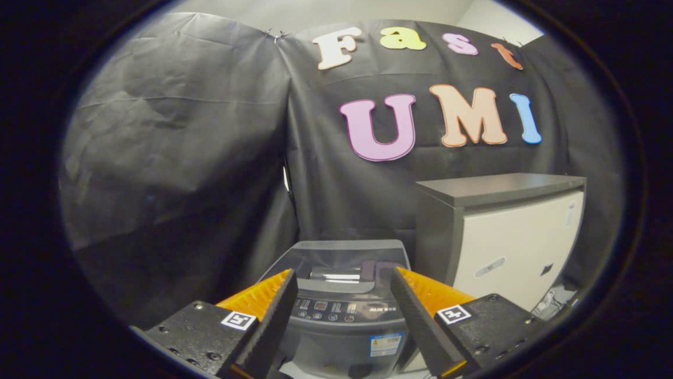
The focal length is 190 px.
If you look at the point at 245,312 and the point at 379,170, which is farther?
the point at 379,170

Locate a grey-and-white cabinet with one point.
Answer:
(510, 238)

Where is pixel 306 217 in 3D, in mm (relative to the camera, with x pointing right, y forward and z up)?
(-114, 723, -122)

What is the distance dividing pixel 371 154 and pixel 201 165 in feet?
1.69

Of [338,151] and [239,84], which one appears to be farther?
[338,151]

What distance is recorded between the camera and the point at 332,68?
601mm

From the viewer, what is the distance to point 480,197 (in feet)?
0.81

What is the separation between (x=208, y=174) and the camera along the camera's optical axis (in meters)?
0.39

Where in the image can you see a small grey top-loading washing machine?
(343, 320)

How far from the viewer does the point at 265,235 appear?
587 millimetres

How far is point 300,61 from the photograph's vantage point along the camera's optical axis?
62.9 centimetres

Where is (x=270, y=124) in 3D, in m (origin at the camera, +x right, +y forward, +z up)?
(-0.225, 0.593, 0.254)

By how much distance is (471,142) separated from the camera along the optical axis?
21.12 inches

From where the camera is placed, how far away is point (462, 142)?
1.792ft

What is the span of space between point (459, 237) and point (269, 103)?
2.259 ft

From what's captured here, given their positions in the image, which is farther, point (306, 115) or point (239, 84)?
point (306, 115)

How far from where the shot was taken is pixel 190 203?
1.122ft

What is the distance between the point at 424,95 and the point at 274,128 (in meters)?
0.55

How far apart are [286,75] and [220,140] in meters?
0.47
